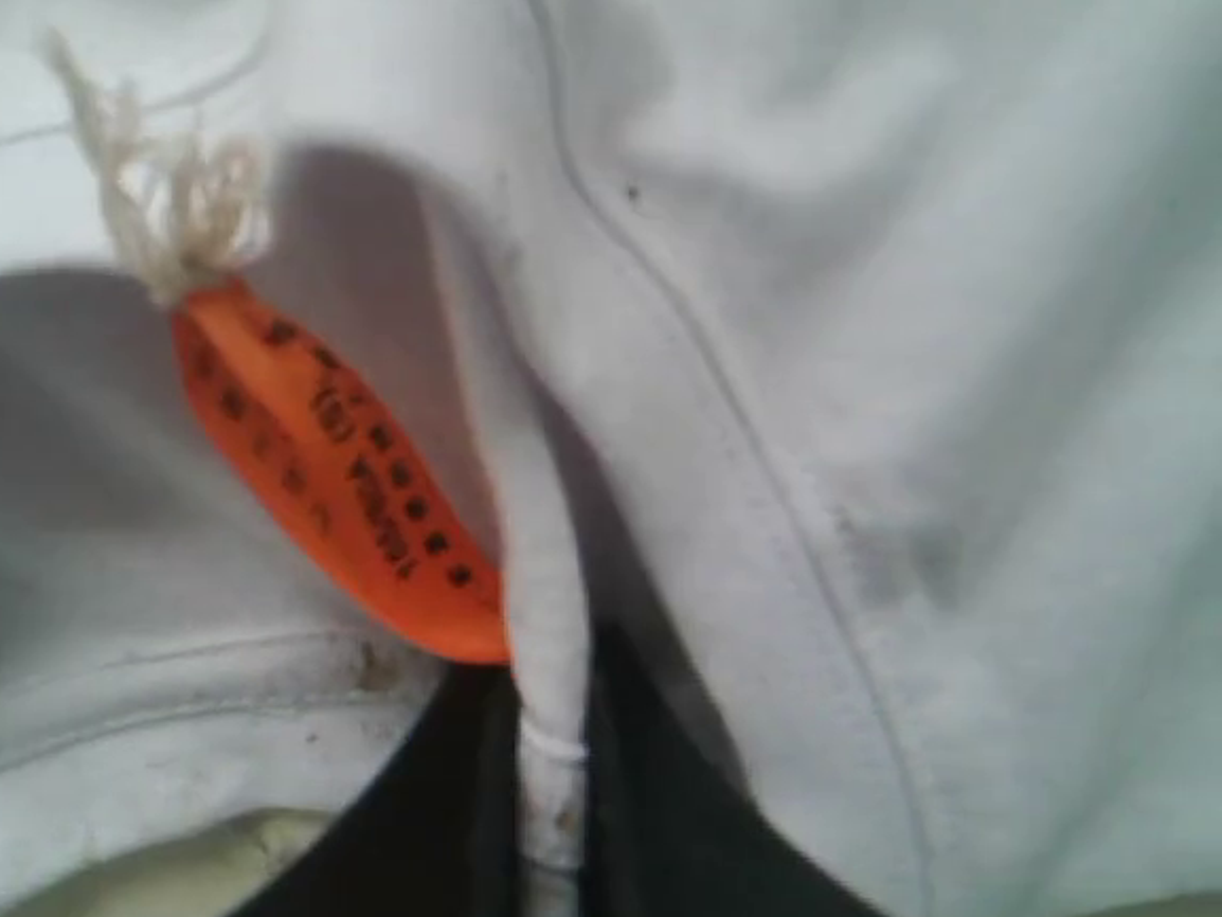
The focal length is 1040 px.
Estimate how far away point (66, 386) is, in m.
0.112
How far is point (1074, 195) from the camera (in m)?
0.106
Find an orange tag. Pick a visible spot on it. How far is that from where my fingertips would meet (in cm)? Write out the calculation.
Where the fingertips would meet: pixel (554, 701), depth ~ 12.0 cm
Orange tag: pixel (297, 422), depth ~ 9.9 cm
Ahead = object depth - fingertip depth = 9.9 - 12.0 = -2.1 cm
Right of the fingertips ~ -2.5 cm
Down from the fingertips ~ -3.2 cm
Straight-line distance = sqrt(ahead**2 + right**2 + down**2) = sqrt((-2.1)**2 + (-2.5)**2 + (-3.2)**2) = 4.6 cm
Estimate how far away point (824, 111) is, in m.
0.106
